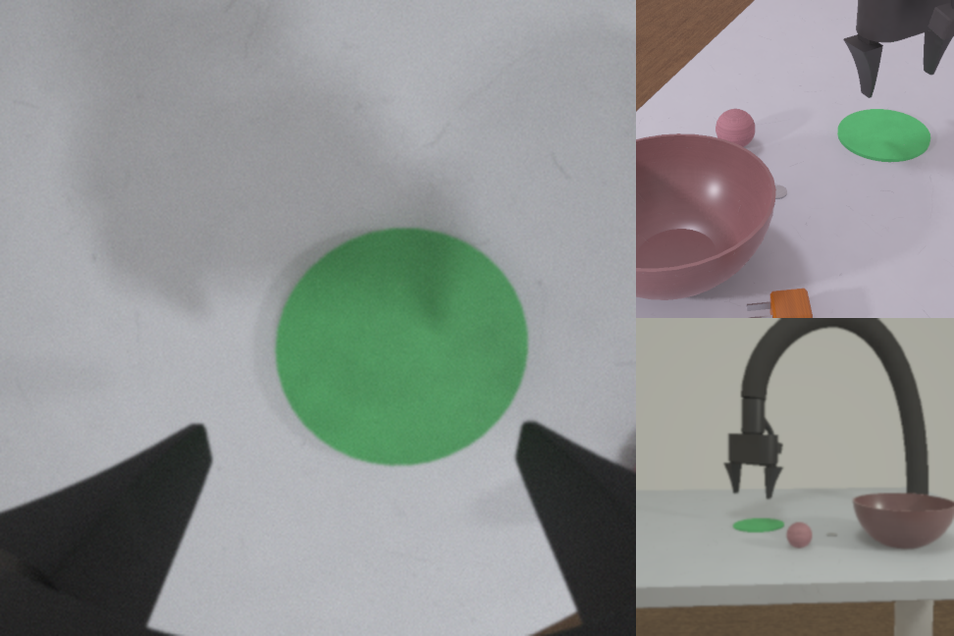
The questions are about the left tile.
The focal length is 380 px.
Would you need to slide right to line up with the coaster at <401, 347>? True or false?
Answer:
True.
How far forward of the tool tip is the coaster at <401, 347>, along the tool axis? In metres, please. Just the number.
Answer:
0.056
